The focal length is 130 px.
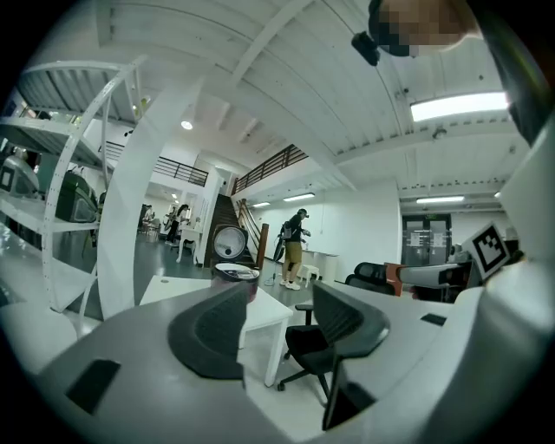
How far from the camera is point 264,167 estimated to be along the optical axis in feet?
15.182

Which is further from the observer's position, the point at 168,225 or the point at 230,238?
the point at 168,225

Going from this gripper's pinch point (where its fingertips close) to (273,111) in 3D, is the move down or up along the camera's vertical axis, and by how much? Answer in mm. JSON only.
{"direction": "up", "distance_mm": 1476}

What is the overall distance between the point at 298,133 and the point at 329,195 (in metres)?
2.335

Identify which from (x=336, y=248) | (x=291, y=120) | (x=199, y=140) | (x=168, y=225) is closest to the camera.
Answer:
(x=291, y=120)

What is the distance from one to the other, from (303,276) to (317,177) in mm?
2344

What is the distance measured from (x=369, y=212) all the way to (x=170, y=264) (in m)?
4.533

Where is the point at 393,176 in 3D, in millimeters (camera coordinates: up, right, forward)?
(992, 2543, 2335)

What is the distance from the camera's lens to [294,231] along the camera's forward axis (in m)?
2.516

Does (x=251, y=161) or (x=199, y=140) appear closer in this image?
(x=199, y=140)

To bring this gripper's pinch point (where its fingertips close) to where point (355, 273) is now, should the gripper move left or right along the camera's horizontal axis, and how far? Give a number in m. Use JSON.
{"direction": "right", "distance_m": 0.745}

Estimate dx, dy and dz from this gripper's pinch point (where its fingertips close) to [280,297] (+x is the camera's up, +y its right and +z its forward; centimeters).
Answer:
(-125.1, -1.4, 188.6)

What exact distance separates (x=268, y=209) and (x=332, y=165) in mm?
3713

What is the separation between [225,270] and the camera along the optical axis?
24.95 inches

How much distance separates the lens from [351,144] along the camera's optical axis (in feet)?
6.133

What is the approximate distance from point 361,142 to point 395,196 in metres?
1.538

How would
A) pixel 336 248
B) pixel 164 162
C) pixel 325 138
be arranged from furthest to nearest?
pixel 164 162
pixel 336 248
pixel 325 138

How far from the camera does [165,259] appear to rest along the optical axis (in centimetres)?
226.8

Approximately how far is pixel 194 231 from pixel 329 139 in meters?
3.276

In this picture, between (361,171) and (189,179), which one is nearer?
(361,171)

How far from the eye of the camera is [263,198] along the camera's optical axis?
5.092 metres

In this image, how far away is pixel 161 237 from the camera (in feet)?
12.619

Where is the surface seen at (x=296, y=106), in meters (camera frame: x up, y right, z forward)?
(1.497, 0.200, 1.384)

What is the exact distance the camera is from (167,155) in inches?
172.76

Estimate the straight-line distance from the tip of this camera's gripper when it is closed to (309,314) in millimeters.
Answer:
1274

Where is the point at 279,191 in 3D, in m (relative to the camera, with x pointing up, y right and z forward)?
(0.954, -0.039, 4.220)

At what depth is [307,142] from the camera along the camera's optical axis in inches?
71.96
